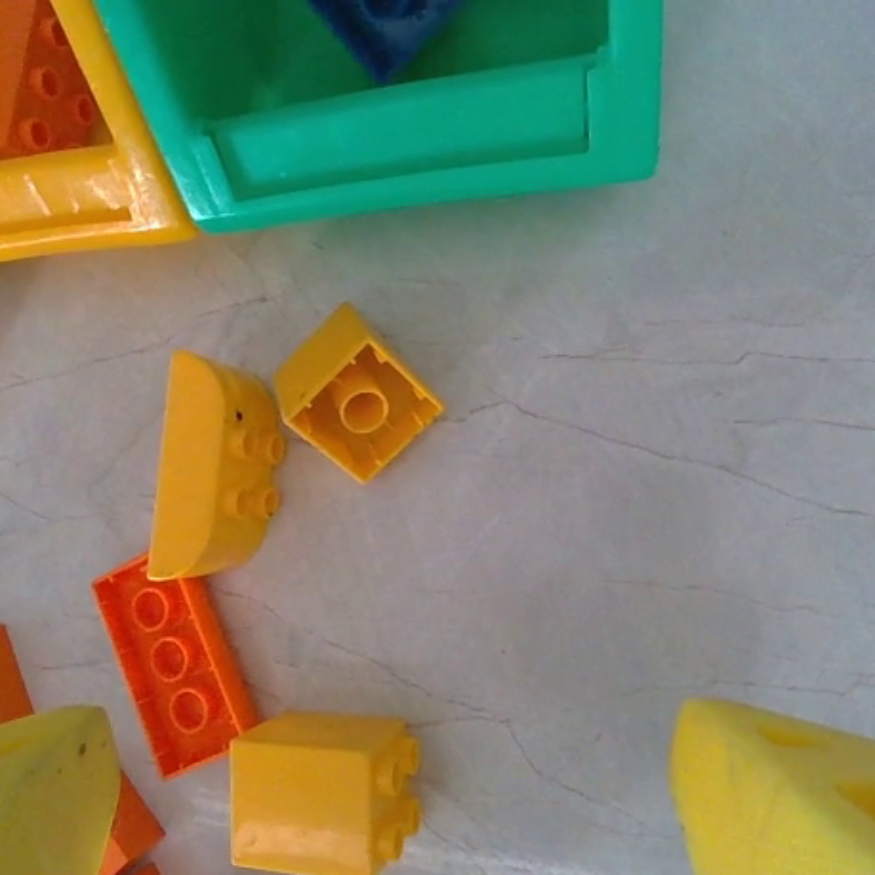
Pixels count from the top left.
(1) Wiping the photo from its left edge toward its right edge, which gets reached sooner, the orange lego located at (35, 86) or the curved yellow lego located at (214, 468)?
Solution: The orange lego
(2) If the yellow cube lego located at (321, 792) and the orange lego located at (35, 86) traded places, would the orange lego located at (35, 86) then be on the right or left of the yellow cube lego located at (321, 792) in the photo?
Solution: Right
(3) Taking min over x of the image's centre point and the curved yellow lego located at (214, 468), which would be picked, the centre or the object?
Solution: The object
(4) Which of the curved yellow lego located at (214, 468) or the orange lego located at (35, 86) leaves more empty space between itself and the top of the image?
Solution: The curved yellow lego
